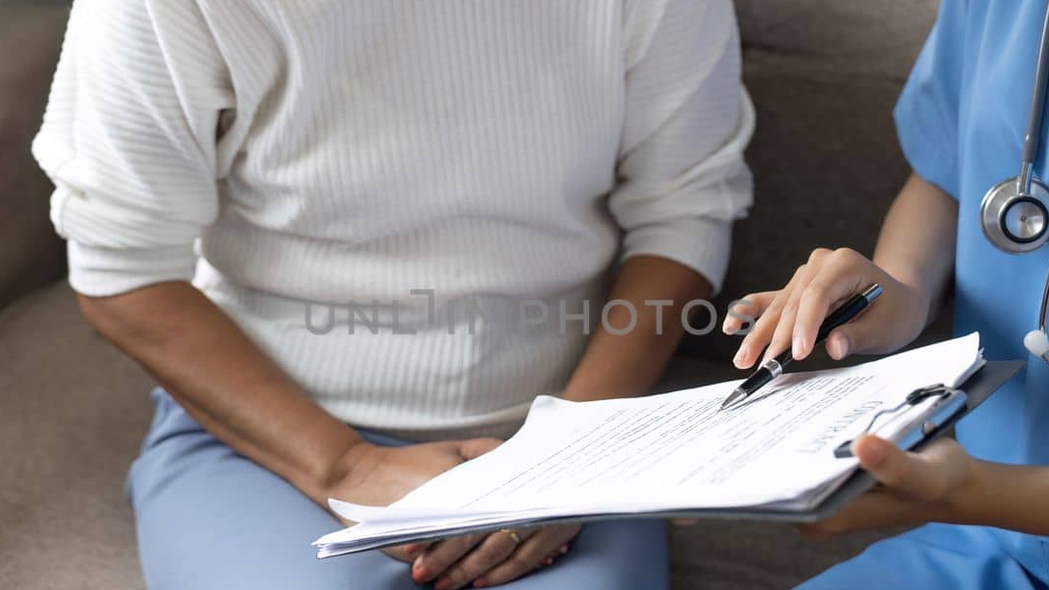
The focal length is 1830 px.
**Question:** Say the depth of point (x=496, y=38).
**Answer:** 107.5 cm

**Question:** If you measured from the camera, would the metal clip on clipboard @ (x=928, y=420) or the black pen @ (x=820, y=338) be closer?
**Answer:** The metal clip on clipboard

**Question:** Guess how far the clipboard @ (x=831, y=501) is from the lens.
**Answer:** 74.1 cm

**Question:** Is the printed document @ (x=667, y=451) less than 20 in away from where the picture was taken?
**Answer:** No

